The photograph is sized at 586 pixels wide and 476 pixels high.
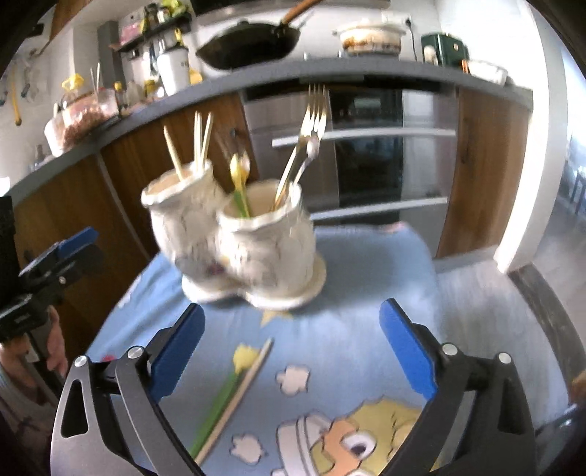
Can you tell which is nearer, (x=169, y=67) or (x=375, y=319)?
(x=375, y=319)

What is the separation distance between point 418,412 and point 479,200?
0.82m

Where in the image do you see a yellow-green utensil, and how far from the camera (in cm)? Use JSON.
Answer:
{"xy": [223, 395], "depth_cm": 17.0}

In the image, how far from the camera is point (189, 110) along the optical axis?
44.2 centimetres

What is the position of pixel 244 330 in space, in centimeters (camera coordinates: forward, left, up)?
(23.2, 5.4, -9.8)

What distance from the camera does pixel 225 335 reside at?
22.9 centimetres

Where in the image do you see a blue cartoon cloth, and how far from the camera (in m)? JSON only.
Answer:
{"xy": [359, 278], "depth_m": 0.261}

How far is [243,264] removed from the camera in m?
0.20

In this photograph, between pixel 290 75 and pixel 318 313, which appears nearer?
pixel 318 313

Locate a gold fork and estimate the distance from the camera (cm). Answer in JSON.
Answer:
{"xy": [311, 121], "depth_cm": 19.7}

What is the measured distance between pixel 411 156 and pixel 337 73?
1.001 feet

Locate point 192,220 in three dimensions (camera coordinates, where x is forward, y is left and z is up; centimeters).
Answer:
(19.5, 9.4, 2.0)

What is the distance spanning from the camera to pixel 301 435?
0.443 ft

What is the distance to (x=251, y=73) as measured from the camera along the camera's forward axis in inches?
15.15

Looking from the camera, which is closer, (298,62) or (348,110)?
(298,62)

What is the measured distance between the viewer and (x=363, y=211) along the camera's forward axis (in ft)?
1.97

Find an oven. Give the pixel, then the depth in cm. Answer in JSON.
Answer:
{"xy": [366, 147], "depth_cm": 52.4}

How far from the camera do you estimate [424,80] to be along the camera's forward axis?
0.42 m

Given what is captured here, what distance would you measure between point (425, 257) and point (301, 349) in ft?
0.65

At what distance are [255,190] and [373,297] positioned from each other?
0.571 ft

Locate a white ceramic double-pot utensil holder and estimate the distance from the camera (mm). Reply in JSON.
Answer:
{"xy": [234, 249], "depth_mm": 195}

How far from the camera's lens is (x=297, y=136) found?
0.48 m
